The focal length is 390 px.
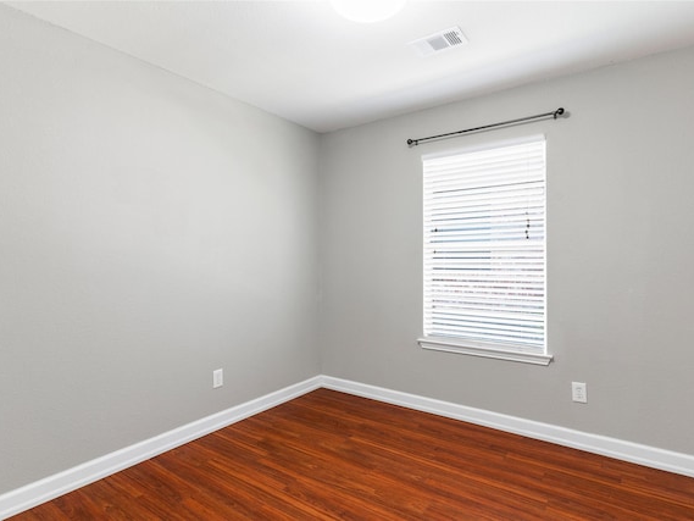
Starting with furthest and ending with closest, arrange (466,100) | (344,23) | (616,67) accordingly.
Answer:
(466,100) → (616,67) → (344,23)

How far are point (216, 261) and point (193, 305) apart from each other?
0.38 m

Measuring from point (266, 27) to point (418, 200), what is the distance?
1.79 metres

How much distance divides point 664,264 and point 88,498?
3569 mm

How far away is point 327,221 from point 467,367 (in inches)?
74.9

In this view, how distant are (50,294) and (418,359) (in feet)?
8.66

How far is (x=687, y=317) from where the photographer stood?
236 cm

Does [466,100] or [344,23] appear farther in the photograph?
[466,100]

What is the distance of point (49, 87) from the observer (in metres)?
2.13

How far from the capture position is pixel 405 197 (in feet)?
11.3

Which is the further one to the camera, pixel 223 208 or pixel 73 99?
pixel 223 208

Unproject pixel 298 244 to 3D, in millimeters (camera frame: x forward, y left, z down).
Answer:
(3791, 472, -154)

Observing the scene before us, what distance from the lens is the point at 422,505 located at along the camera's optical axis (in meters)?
2.04

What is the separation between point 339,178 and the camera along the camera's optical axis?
3882 mm

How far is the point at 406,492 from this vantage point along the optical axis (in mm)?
2156

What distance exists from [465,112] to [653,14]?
4.17 feet

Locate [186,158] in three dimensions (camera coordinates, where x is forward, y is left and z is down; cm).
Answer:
(279, 115, -73)

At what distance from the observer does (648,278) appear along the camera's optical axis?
2.46m

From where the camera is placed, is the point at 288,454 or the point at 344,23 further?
the point at 288,454

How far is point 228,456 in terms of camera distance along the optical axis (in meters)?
2.54

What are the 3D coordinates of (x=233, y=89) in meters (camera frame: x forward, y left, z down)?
(2.98, 0.86, -1.30)

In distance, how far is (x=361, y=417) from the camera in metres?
3.18

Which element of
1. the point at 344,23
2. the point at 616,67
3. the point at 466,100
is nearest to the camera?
the point at 344,23
